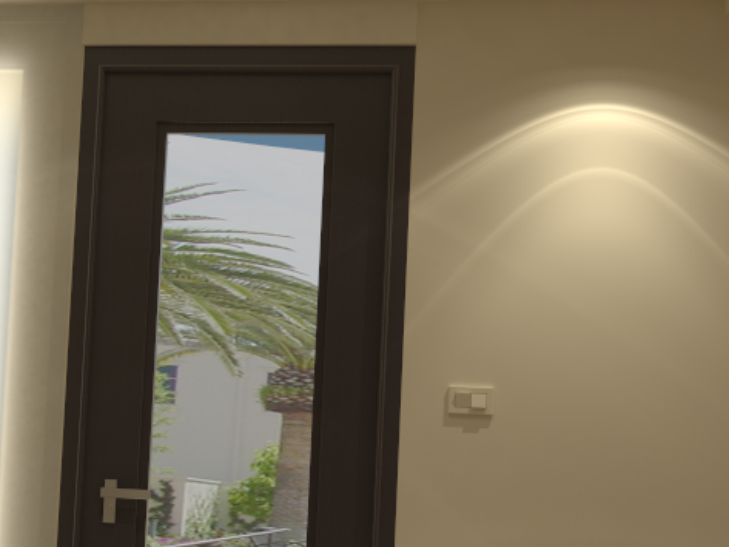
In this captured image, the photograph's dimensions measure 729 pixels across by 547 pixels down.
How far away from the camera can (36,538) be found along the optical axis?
3986 millimetres

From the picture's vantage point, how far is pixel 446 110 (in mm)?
4087

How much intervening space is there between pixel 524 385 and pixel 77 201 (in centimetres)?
145

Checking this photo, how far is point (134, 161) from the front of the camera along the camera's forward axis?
4.17m

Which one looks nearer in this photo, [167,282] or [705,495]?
[705,495]

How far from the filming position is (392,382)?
13.1ft

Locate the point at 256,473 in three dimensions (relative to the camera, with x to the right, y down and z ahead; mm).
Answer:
(-321, 597, 4033)

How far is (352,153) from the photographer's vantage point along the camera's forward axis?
13.5ft

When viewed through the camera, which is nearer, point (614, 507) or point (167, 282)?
point (614, 507)

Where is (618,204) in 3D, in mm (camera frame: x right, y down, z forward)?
(723, -194, 4005)

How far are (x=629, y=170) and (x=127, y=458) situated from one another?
1.69 meters

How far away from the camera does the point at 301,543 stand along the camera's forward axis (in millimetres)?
3995

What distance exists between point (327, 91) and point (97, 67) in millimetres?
711

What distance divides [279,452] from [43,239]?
3.17 ft

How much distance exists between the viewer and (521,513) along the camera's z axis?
390cm

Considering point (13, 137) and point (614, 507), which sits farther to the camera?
point (13, 137)

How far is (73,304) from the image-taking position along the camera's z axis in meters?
4.10

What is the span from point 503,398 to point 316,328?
0.58m

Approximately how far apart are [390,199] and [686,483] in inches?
46.0

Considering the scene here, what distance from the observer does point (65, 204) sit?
4.13 meters

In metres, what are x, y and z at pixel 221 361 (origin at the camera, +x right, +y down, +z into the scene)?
(-0.43, 0.26, 4.09)
